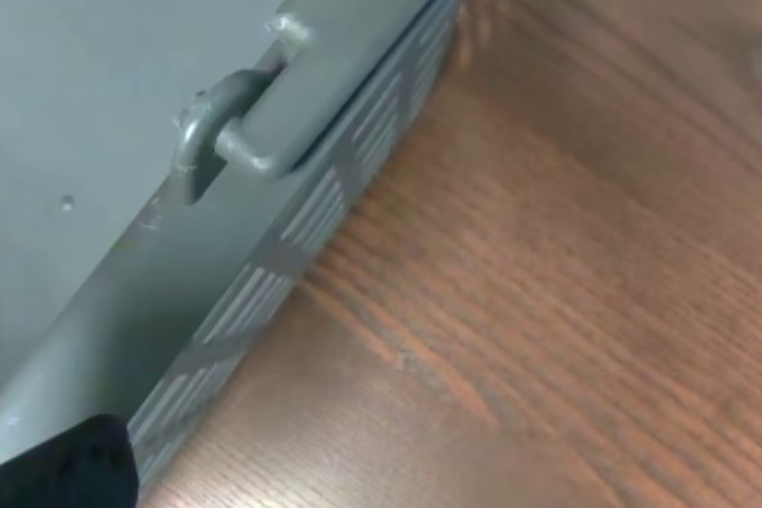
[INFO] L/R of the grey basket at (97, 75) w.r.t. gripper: left
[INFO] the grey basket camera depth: 37.6 cm
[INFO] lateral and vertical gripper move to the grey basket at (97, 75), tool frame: left by 19.7 cm / down by 3.0 cm
